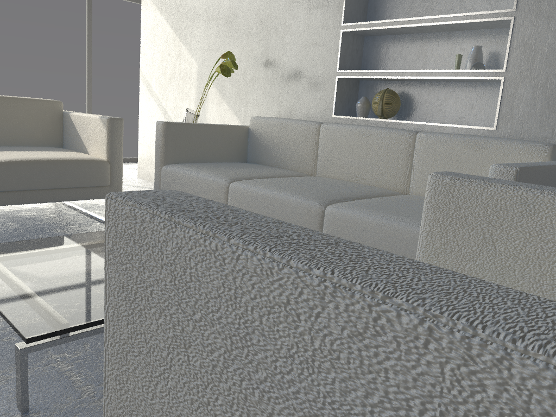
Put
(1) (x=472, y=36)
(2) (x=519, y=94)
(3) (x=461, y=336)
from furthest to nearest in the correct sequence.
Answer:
(1) (x=472, y=36) → (2) (x=519, y=94) → (3) (x=461, y=336)

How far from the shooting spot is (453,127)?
229cm

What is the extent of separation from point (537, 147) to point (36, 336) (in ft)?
5.82

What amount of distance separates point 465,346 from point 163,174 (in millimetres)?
2453

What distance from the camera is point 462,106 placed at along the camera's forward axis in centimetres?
247

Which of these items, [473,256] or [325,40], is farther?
[325,40]

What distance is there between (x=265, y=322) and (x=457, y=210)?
68 cm

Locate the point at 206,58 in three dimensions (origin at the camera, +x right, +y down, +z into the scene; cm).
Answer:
(-53, -111, 357)

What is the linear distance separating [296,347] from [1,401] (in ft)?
3.48

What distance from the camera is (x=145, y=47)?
163 inches

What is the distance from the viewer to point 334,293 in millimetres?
284

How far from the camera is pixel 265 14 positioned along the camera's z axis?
3.10 metres

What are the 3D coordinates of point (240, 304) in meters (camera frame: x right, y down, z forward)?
(-0.03, 0.07, 0.35)

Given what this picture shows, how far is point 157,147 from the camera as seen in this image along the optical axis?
2605 mm

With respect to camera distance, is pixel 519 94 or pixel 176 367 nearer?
pixel 176 367

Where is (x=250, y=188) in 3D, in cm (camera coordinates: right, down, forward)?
(-12, -9, 209)

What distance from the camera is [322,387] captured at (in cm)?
30

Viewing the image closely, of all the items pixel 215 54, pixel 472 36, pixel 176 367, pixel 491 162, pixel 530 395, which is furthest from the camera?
pixel 215 54

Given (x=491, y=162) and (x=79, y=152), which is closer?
(x=491, y=162)

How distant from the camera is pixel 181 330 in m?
0.40

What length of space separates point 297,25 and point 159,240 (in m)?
2.76

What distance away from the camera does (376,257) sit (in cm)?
33

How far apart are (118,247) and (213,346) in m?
0.16
